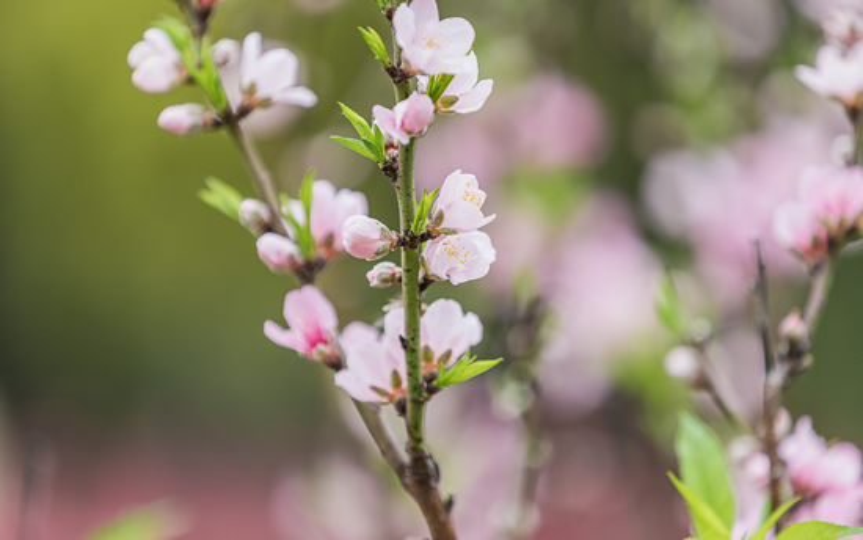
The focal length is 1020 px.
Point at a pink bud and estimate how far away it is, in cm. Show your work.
Location: (405, 118)
Edges: (382, 129), (433, 105)
Size in the image = sqrt((433 - 382)^2 + (129 - 105)^2) = 56 px
True size ≈ 1.5 cm
Depth = focal length * true size / size in the image = 1020 * 1.5 / 56 = 27.3 cm
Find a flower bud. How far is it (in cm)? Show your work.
Location: (184, 120)
Edges: (159, 121), (211, 118)
Size in the image = sqrt((211 - 159)^2 + (121 - 118)^2) = 52 px
True size ≈ 1.8 cm
Depth = focal length * true size / size in the image = 1020 * 1.8 / 52 = 35.3 cm
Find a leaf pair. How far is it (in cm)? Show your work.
Location: (465, 369)
Edges: (435, 380), (501, 358)
Size in the image = sqrt((501 - 435)^2 + (380 - 358)^2) = 70 px
True size ≈ 2.0 cm
Depth = focal length * true size / size in the image = 1020 * 2.0 / 70 = 29.1 cm
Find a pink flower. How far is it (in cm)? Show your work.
Location: (308, 327)
Edges: (287, 294), (335, 366)
Size in the image = sqrt((335 - 287)^2 + (366 - 294)^2) = 87 px
True size ≈ 2.7 cm
Depth = focal length * true size / size in the image = 1020 * 2.7 / 87 = 31.7 cm
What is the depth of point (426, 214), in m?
0.295
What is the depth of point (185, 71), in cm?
34.9
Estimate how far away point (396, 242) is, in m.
0.292
